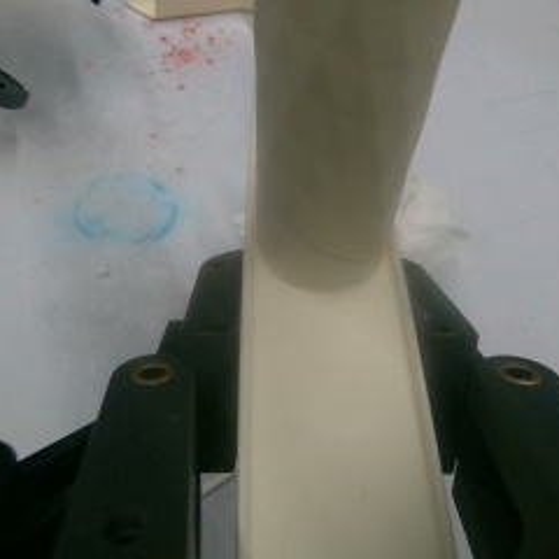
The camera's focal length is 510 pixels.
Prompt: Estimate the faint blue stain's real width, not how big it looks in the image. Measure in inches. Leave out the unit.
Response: 1.9

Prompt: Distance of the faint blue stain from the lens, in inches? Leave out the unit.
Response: 9.5

